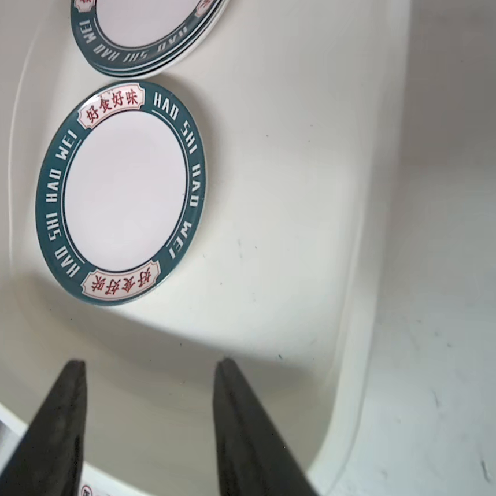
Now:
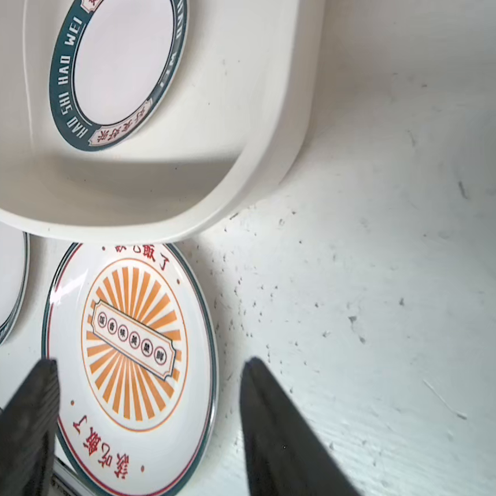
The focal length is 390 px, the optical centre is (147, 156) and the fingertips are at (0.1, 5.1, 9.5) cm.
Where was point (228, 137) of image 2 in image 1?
[244, 329]
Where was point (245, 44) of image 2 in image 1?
[266, 235]
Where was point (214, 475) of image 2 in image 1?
out of view
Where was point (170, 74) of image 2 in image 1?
[184, 245]
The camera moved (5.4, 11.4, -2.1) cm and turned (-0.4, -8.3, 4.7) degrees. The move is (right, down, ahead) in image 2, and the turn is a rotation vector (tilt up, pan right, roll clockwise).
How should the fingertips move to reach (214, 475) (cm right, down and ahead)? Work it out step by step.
In image 1: out of view, so can't triangulate
Depth ≈ 23.9 cm
Right of the camera ≈ 4.1 cm
Down from the camera ≈ 18.3 cm
From the fingertips = (right, down, depth) - fingertips = (4.1, 18.3, 23.9) - (0.1, 5.1, 9.5) = (4.0, 13.2, 14.4) cm
Between the fingers? no
